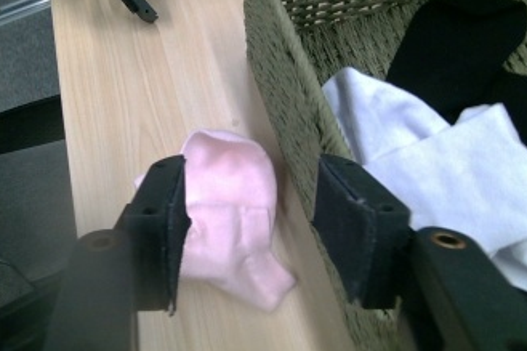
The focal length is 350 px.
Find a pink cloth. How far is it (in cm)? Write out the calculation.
Location: (231, 193)
Opposite edges: (237, 135), (237, 297)
Size in pixels = 297 - 135 = 162 px
True size: about 12.3 cm
Depth = focal length * true size / size in pixels = 350 * 12.3 / 162 = 26.6 cm
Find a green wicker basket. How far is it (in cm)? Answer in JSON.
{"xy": [327, 16], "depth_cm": 29.9}
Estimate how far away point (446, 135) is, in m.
0.235
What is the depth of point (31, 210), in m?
0.388
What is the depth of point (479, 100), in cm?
25.9
